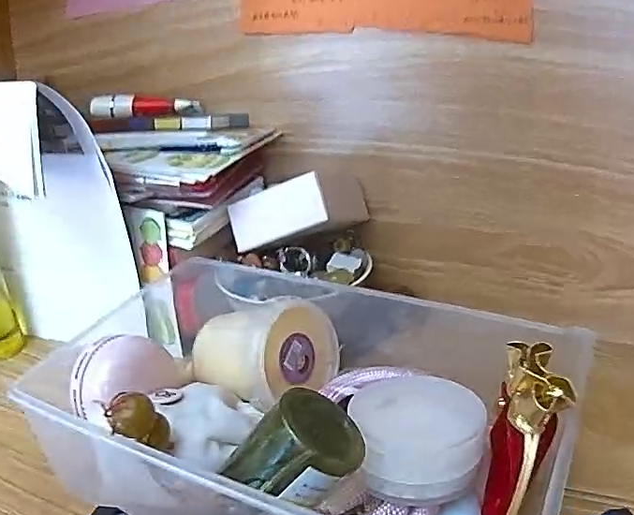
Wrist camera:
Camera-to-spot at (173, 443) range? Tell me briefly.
Somewhere near 0.249 m.

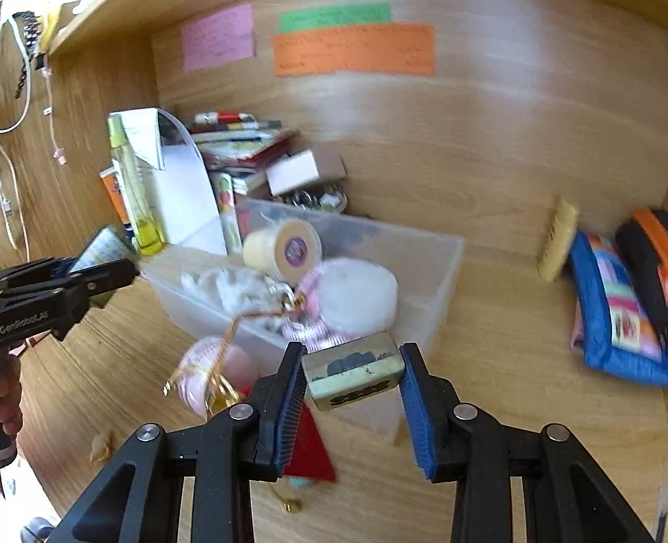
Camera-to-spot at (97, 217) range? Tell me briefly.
Somewhere near 0.407 m.

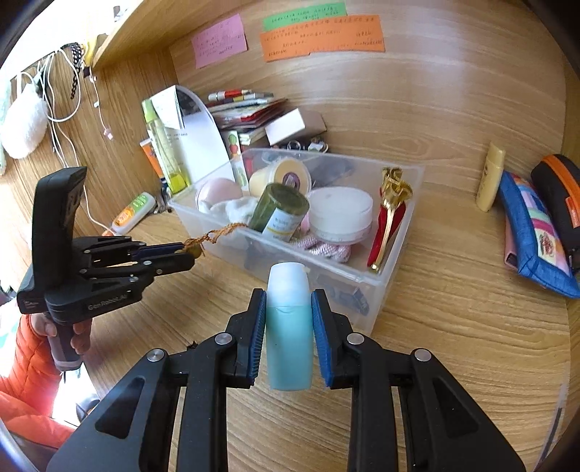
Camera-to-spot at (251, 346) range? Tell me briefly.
Somewhere near 0.075 m.

